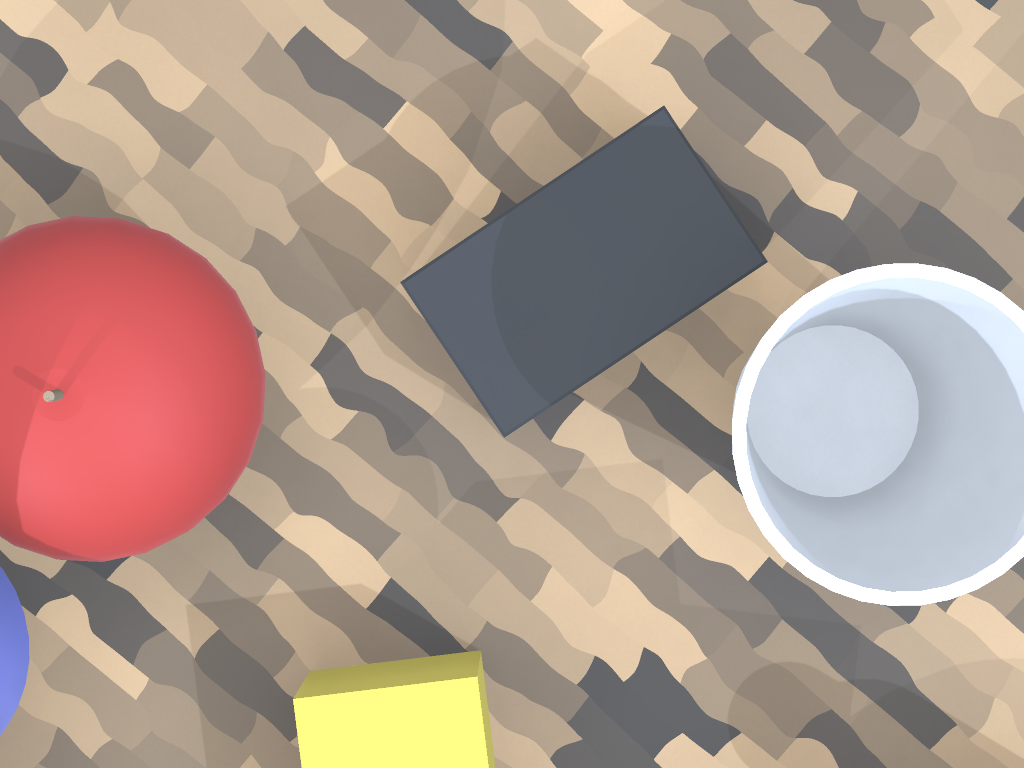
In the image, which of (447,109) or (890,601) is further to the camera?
(447,109)

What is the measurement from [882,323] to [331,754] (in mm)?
173

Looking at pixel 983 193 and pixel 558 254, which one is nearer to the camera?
pixel 558 254

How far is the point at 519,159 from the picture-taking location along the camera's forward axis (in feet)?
1.905

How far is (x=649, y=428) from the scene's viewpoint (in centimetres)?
58.3

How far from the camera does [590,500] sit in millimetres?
584

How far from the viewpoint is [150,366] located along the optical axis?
510mm

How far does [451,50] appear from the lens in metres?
0.580

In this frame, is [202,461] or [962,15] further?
[962,15]

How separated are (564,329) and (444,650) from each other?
100 mm

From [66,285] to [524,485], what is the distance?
0.137 metres

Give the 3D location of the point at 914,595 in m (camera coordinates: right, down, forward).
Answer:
(0.085, 0.045, 0.471)

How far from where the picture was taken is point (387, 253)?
1.909 ft

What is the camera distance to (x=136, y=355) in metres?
0.509

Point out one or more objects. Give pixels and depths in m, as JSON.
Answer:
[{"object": "cup", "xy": [888, 434], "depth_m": 0.578}]

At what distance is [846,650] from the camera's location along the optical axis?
0.584 metres

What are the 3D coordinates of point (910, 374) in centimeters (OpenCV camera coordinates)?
(10.4, -0.2, 57.8)

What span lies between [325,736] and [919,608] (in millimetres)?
160
